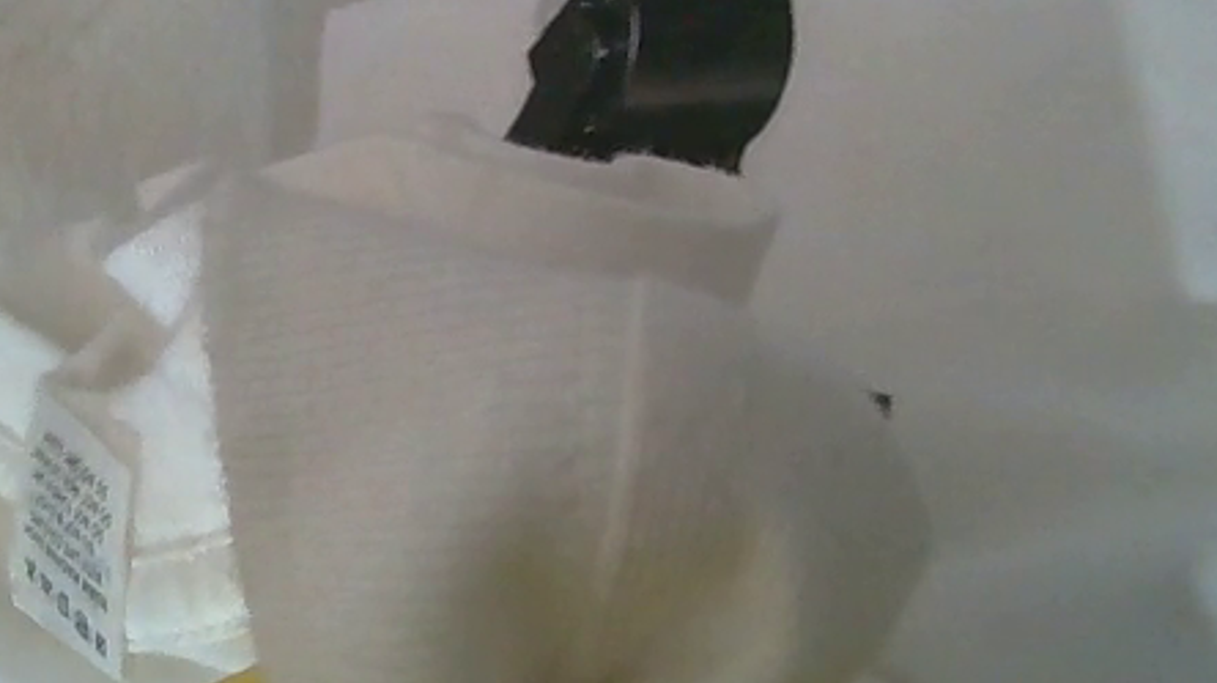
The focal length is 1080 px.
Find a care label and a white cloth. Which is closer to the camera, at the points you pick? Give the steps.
Care label: pixel (72, 522), depth ≈ 12.6 cm
White cloth: pixel (566, 541), depth ≈ 5.8 cm
Compare the depths: 5.8 < 12.6
Closer: white cloth
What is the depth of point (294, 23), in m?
0.340
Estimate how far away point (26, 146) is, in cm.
46.1
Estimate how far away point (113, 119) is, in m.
0.410
